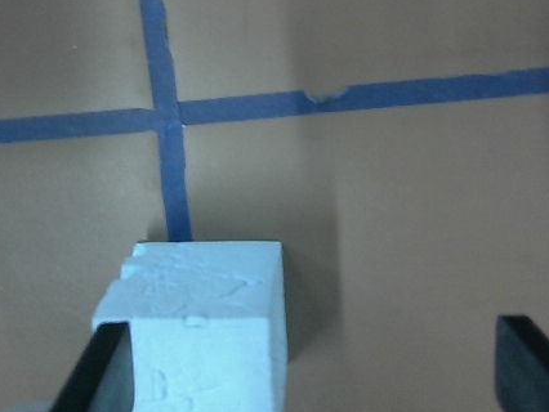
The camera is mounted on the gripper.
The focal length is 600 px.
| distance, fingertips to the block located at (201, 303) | 0.05 m |
